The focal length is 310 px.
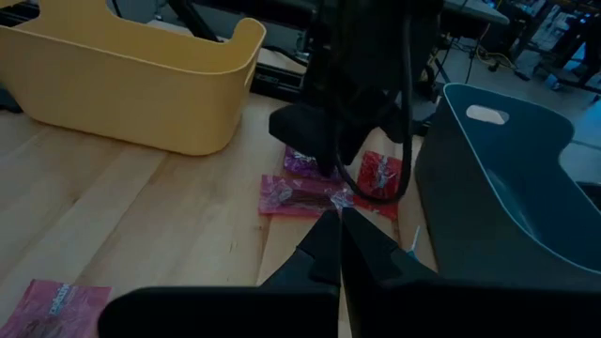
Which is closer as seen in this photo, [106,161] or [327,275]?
[327,275]

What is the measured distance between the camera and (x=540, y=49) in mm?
3718

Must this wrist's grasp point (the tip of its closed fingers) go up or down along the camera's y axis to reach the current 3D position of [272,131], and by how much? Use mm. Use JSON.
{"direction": "up", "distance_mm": 55}

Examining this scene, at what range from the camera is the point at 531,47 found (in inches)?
147.17

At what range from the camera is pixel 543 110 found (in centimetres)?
40.6

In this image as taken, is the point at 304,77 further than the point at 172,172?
Yes

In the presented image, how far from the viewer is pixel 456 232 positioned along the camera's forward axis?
11.57 inches

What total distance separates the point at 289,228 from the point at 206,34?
1.057 feet

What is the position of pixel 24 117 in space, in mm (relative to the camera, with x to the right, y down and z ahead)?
(-320, -60, 346)

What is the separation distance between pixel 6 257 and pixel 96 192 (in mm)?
81

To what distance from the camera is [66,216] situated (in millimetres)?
271

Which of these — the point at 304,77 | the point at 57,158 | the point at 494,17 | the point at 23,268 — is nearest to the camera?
the point at 23,268

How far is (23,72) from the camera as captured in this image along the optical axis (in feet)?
0.949

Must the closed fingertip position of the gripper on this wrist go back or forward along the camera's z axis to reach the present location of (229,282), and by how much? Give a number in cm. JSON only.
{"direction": "forward", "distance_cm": 15.2}

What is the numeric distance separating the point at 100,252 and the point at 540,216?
49.8 cm

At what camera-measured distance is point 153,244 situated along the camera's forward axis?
27.0cm

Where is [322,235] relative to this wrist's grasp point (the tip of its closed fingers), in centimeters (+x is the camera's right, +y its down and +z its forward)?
(-0.5, -0.1, -2.5)

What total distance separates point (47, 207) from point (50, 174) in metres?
0.044

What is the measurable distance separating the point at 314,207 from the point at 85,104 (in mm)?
262

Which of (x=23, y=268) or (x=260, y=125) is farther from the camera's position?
(x=260, y=125)

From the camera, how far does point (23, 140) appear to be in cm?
32.2

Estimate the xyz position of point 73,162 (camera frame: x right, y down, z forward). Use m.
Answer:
(-0.240, -0.007, 0.315)

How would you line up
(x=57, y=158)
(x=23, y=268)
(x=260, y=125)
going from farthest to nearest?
(x=260, y=125)
(x=57, y=158)
(x=23, y=268)

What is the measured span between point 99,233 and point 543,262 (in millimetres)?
354

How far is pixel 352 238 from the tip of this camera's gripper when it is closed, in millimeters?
28

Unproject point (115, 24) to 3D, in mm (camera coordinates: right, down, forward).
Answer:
(-258, -199, 413)

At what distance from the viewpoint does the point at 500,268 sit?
24.4cm
